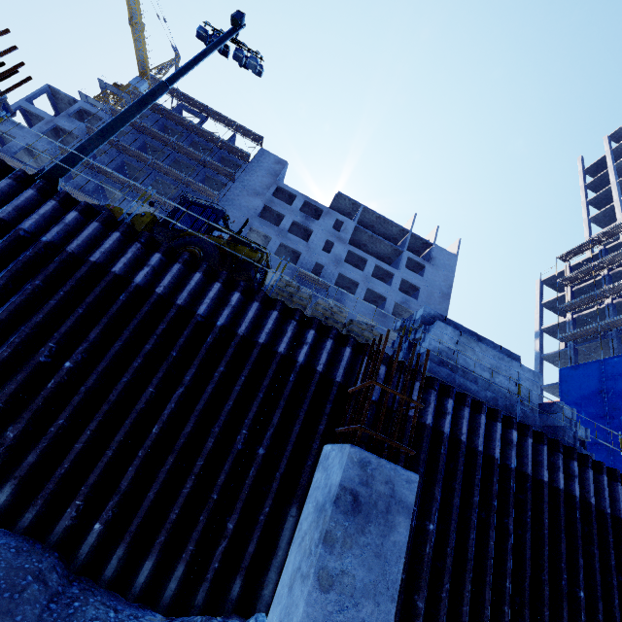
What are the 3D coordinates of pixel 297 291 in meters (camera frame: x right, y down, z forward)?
(-0.41, -0.62, 9.61)

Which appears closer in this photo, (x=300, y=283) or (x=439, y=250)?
(x=300, y=283)

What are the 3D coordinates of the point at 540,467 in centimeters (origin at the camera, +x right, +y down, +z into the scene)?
(595, 406, 805)

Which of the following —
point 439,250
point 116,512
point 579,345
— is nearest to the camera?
point 116,512

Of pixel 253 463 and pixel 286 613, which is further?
pixel 253 463

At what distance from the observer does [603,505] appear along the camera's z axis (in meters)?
8.16

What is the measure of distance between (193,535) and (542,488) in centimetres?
823

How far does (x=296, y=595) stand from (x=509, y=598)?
7.45 metres

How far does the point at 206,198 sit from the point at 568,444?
38157 millimetres

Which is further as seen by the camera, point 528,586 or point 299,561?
point 528,586

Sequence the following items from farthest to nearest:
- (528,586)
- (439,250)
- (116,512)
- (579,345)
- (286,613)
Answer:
(439,250) > (579,345) > (528,586) > (116,512) > (286,613)

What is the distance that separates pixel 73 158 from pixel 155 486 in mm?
8496

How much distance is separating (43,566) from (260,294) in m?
5.72

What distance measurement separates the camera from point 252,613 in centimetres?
523

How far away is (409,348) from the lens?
34.7 ft

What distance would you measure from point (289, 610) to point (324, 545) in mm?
478

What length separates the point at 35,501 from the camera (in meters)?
4.96

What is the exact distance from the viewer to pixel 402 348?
433 inches

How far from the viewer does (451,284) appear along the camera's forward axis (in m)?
43.3

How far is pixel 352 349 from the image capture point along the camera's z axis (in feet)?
25.5

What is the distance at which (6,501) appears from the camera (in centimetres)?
488

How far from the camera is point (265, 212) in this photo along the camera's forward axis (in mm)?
40875

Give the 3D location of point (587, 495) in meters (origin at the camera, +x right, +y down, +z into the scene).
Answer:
(7.24, 4.83, 8.15)
